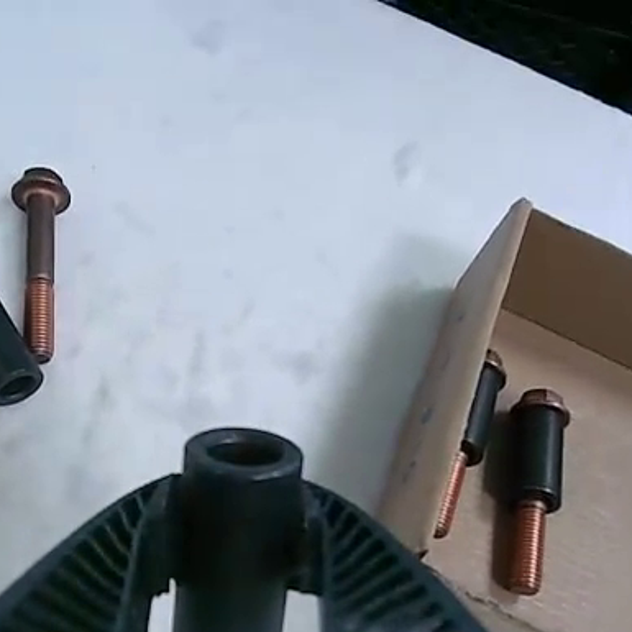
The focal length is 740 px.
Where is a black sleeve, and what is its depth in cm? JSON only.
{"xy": [235, 552], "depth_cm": 12.1}
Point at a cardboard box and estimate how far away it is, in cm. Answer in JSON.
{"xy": [445, 412], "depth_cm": 22.9}
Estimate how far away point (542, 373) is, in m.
0.31
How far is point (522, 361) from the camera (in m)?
0.31
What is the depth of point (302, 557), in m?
0.12
